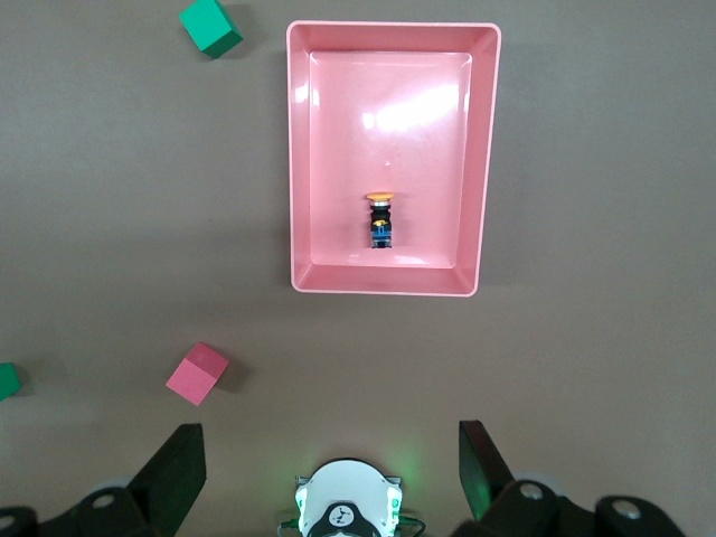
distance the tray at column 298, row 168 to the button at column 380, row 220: 13.1 centimeters
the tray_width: 24.7 centimeters
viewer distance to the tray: 57.1 centimeters
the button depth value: 59.7 centimeters
